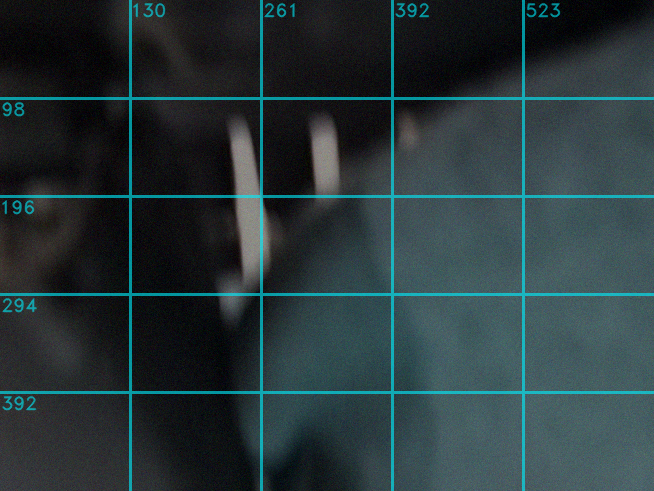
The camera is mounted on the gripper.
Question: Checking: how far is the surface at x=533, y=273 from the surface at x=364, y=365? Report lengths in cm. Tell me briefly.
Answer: ~2.4 centimetres

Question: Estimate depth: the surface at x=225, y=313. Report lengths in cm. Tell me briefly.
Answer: About 7.8 centimetres.

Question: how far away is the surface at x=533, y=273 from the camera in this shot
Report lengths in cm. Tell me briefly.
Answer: About 6.1 centimetres.

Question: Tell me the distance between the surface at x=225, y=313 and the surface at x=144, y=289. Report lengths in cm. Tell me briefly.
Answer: Best guess: 1.9 centimetres.

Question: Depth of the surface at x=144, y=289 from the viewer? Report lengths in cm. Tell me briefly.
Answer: It's about 6.1 centimetres away.

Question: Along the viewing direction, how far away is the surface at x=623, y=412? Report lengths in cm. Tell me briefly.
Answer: 6.3 centimetres or so.

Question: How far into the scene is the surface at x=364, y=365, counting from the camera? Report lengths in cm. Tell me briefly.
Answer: Depth: 7.1 centimetres.

